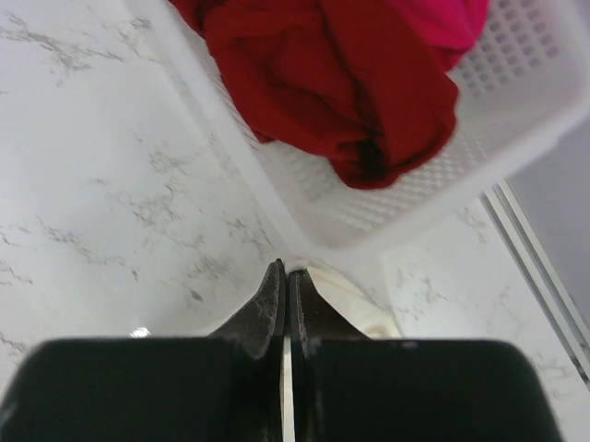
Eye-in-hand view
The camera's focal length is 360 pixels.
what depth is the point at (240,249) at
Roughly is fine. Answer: Roughly 0.32 metres
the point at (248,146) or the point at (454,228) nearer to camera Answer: The point at (248,146)
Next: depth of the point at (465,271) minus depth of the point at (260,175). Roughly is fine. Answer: Roughly 0.13 metres
